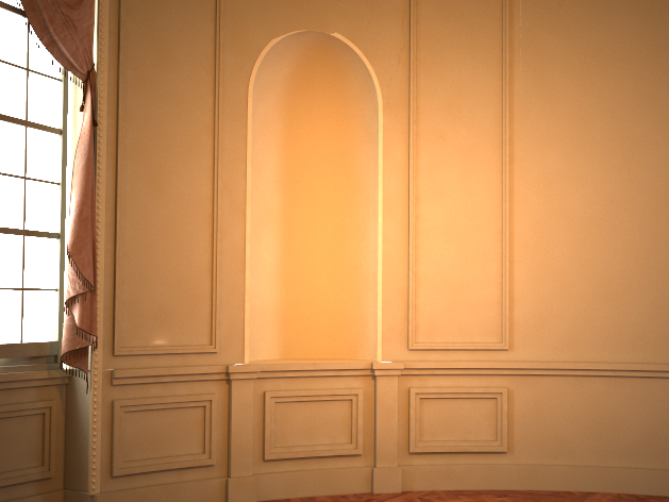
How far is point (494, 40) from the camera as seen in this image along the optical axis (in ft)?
21.8

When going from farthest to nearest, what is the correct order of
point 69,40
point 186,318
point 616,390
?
point 616,390
point 186,318
point 69,40

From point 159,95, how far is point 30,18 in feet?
2.89

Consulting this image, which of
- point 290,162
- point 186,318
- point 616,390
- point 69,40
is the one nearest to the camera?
point 69,40

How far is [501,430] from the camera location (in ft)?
21.3

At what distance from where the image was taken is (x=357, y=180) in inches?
266

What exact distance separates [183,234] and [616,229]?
2.93m

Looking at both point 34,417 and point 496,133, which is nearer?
point 34,417

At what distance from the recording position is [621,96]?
6472 mm

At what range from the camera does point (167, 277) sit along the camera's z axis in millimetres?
5921

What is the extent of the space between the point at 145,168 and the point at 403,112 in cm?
186

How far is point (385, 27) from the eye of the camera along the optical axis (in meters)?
6.61

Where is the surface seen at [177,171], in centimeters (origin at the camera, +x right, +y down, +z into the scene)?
(-98, -50, 599)

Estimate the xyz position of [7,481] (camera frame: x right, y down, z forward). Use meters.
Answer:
(-1.81, 1.28, 5.37)

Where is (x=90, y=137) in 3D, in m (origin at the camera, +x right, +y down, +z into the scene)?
(-1.40, -0.65, 5.56)

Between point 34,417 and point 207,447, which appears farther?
point 207,447

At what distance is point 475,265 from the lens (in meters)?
6.57

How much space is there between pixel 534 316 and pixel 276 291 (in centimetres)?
183

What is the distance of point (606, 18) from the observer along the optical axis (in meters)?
6.53

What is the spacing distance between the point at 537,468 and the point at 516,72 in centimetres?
278

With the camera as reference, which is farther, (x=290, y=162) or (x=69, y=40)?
(x=290, y=162)

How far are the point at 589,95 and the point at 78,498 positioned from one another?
168 inches

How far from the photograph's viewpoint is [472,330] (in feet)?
21.5
